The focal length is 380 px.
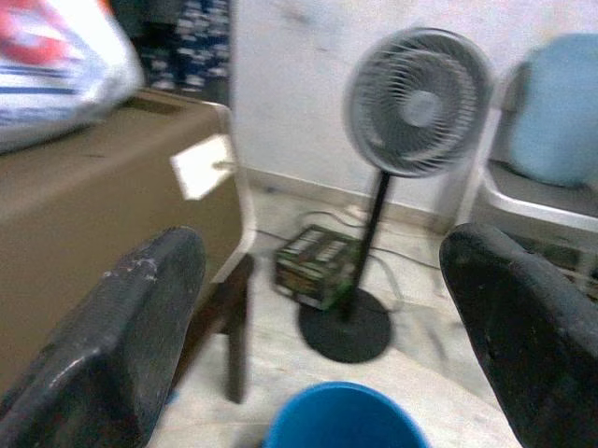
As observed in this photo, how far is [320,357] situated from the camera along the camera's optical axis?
1019mm

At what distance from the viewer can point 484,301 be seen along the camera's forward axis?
81 millimetres

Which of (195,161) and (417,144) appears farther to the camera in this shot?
(417,144)

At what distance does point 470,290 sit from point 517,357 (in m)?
0.019

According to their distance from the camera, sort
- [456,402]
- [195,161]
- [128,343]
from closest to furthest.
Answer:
[128,343] < [195,161] < [456,402]

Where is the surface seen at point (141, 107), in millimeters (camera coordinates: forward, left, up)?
(489, 205, 151)

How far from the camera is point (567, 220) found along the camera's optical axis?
1041mm

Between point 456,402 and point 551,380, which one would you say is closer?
point 551,380

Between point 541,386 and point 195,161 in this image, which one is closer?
point 541,386

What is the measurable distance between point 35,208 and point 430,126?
63.1 cm

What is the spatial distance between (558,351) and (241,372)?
0.860 metres

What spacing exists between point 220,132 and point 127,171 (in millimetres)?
156

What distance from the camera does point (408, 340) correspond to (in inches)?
43.18

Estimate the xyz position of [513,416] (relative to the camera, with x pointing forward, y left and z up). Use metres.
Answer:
(0.072, -0.041, -0.037)

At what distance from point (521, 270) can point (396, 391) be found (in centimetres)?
99.9

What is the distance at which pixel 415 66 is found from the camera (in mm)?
670

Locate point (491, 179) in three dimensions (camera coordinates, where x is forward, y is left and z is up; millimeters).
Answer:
(1173, -592, 139)

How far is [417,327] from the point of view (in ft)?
3.740

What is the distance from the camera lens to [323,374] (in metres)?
0.977

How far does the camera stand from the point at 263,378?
3.132 ft

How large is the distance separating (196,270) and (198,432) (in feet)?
2.908

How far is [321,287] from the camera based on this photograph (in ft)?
3.556

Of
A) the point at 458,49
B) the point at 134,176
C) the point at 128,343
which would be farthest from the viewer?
the point at 458,49
